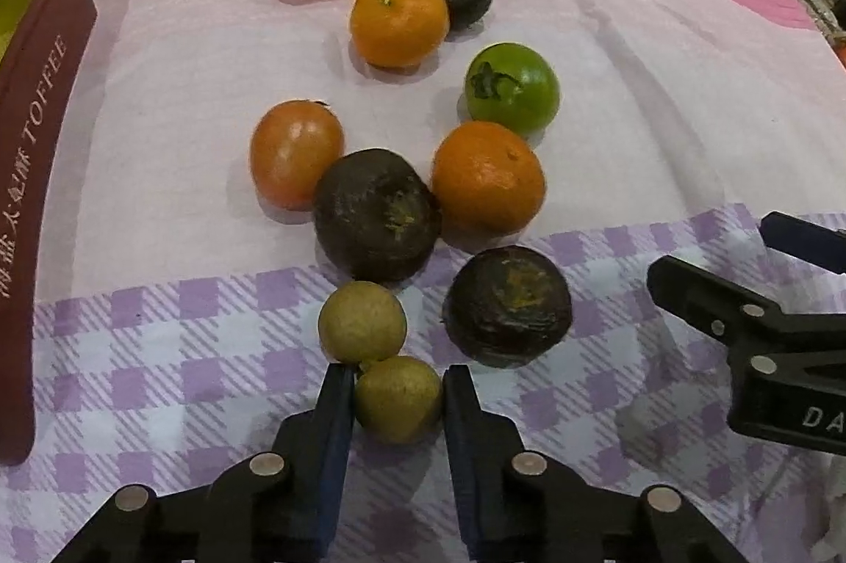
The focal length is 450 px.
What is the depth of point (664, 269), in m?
0.14
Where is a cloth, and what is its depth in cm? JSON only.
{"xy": [710, 113], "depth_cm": 20.5}
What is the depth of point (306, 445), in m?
0.09
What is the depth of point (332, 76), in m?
0.17
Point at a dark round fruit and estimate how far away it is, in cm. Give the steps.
Position in the image: (375, 216)
Endpoints: (333, 164), (416, 272)
Apparent span = sqrt((416 - 333)^2 + (272 - 164)^2) = 136 px
Actual span ≈ 3.8 cm
Depth = focal length * actual span / apparent span = 450 * 3.8 / 136 = 12.6 cm
